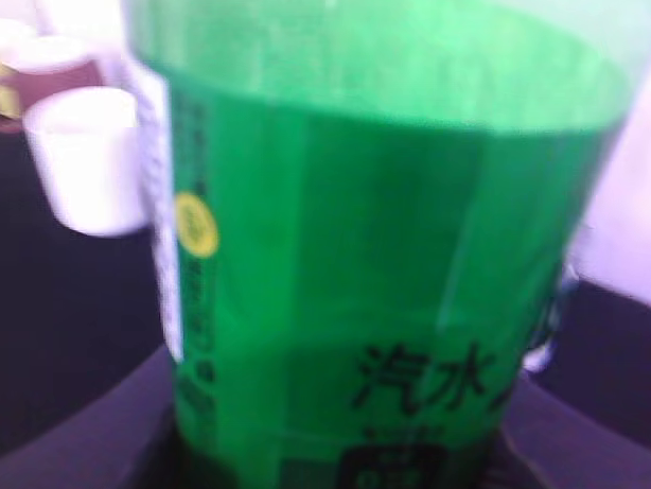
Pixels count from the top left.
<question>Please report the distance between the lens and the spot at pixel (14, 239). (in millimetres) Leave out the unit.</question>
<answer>394</answer>
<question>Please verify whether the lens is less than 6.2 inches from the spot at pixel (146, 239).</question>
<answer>no</answer>
